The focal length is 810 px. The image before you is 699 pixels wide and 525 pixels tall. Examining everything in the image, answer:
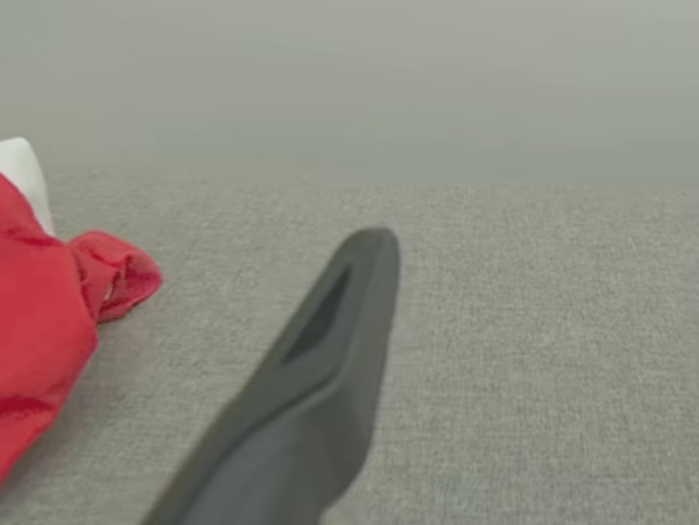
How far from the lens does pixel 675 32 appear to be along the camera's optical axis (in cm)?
63.3

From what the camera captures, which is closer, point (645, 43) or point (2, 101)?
point (645, 43)

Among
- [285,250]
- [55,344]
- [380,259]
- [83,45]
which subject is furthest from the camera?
[83,45]

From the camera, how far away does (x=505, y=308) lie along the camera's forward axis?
0.323 meters

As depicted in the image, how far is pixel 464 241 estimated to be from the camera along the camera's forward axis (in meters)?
0.378

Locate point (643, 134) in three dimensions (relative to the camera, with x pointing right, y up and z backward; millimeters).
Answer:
(262, 115, -688)

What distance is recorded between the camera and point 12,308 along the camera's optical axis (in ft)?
0.925

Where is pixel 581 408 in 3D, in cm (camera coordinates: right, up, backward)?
(7.8, -5.1, -27.0)

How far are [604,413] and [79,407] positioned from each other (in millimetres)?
173

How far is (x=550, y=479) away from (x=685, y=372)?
7.1 cm

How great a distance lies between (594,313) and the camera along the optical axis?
313 mm

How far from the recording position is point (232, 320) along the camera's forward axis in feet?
1.093

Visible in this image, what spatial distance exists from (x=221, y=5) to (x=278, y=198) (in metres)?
0.337

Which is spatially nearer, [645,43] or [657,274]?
[657,274]

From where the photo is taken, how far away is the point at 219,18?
0.717 meters

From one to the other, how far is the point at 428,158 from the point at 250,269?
1.317 ft

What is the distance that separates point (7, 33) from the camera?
76.6 cm

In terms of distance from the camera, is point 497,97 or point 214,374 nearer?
point 214,374

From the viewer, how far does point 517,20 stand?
0.660 m

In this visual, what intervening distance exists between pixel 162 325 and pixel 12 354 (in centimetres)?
7.0

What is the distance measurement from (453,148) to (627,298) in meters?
0.433

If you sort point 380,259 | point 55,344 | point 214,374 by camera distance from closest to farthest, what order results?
point 380,259 → point 55,344 → point 214,374

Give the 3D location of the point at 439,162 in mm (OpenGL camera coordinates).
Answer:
(82, 91, -739)
